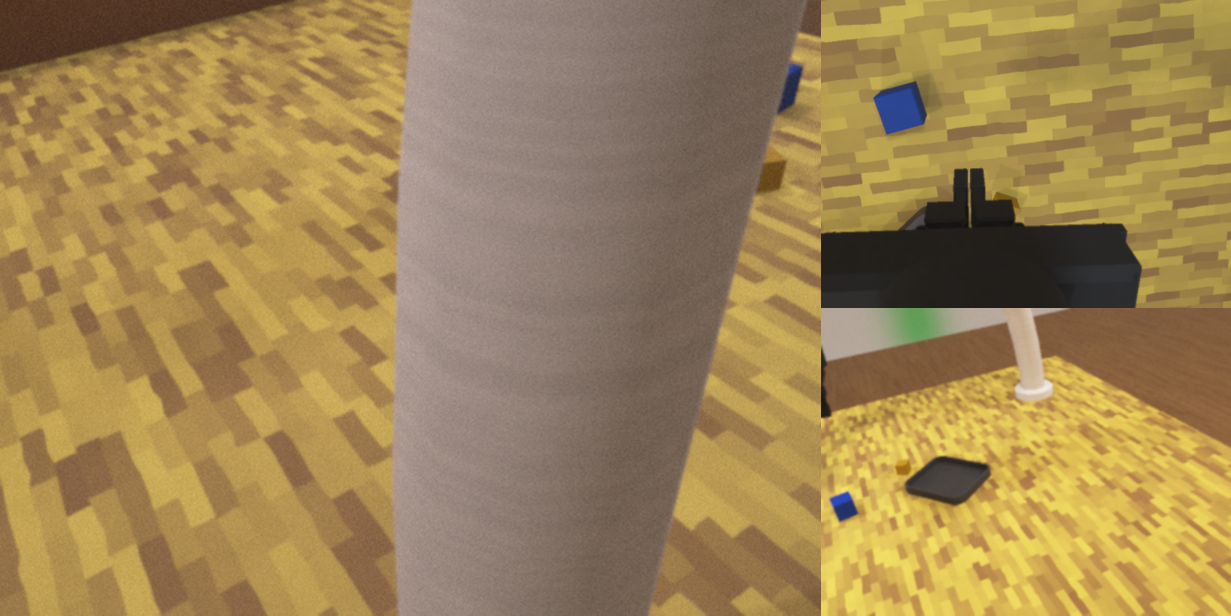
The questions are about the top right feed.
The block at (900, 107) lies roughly 5 inches from the fingertips.
